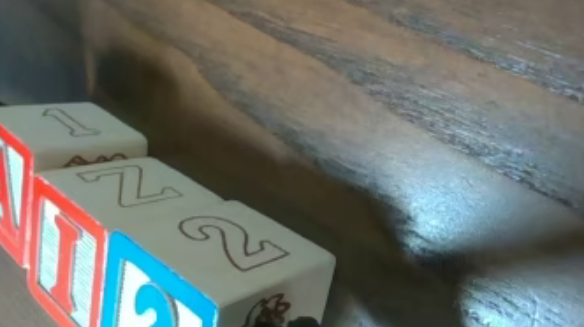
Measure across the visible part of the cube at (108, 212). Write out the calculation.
True span ≈ 4.0 cm
Opposite edges: (38, 301), (152, 158)
Span in the image = sqrt((152 - 38)^2 + (301 - 158)^2) = 183 px
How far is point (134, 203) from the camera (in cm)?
11.3
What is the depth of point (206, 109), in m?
0.127
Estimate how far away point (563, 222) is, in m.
0.080
